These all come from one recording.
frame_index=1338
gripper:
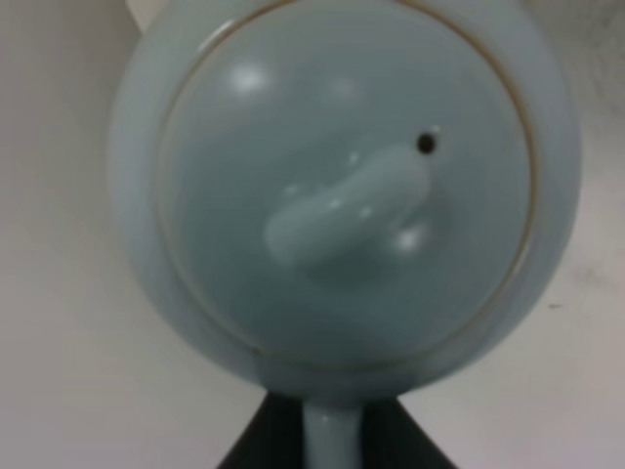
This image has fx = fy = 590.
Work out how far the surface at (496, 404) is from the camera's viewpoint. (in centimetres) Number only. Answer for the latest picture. 28.2
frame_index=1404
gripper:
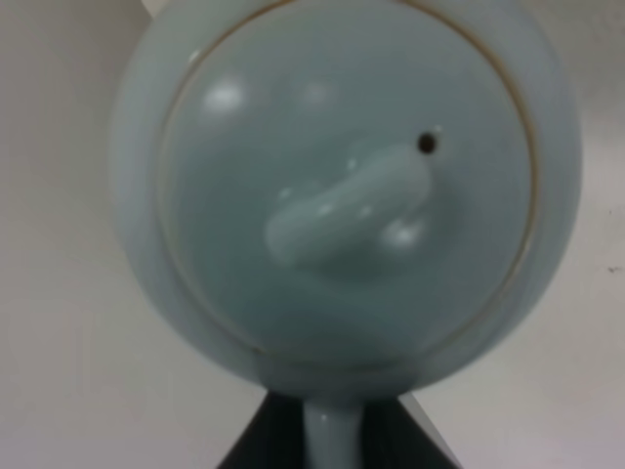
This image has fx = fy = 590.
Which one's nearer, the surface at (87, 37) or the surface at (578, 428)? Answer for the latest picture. surface at (87, 37)
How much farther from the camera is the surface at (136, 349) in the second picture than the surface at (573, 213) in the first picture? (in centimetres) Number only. 12.8
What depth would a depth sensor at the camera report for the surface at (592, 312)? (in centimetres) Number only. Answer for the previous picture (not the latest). 20.9
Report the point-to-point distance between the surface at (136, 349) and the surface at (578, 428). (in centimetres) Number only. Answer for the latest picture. 23.0
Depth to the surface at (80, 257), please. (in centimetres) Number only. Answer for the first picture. 29.4
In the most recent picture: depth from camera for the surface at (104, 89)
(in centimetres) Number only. 26.3
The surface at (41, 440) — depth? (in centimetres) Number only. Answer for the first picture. 31.2
